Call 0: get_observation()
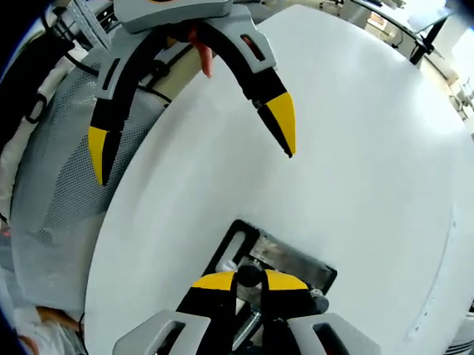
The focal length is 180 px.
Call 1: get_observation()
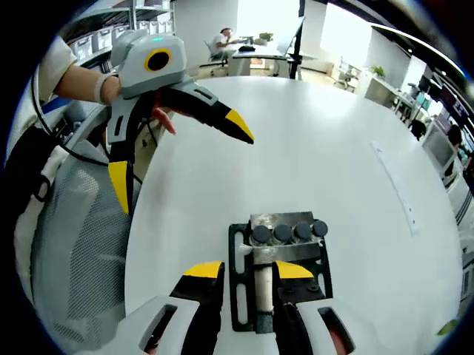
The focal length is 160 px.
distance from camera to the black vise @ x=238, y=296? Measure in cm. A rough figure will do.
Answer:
16 centimeters.
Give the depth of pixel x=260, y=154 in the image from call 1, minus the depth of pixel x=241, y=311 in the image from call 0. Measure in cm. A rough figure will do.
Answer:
16 centimeters.
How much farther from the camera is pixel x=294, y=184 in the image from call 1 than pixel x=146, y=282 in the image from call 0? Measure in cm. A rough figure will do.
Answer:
8 centimeters.
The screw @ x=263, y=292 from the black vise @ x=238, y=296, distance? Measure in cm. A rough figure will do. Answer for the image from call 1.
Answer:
4 centimeters.
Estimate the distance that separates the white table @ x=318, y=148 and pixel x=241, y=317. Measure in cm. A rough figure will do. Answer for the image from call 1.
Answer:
35 centimeters.
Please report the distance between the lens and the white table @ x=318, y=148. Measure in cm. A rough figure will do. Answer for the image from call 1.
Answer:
32 centimeters.
